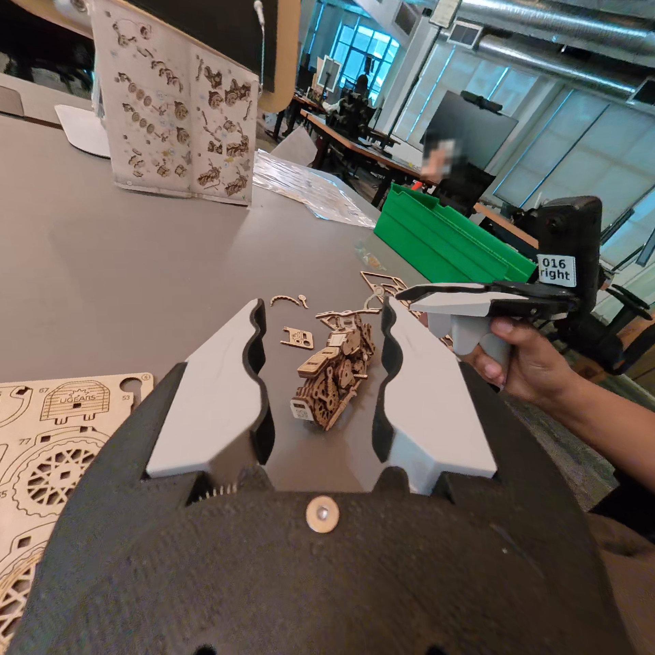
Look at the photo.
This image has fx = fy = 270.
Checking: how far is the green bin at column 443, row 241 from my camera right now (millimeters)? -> I'd say 499 millimeters.
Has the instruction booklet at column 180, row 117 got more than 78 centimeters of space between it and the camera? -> no
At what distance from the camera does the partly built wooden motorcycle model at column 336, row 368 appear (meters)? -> It's 0.209 meters away.
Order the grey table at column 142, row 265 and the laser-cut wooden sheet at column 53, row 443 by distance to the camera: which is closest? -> That's the laser-cut wooden sheet.
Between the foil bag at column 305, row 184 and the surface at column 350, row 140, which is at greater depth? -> It's the surface at column 350, row 140.
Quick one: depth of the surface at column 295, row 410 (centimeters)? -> Approximately 18.5 centimeters.
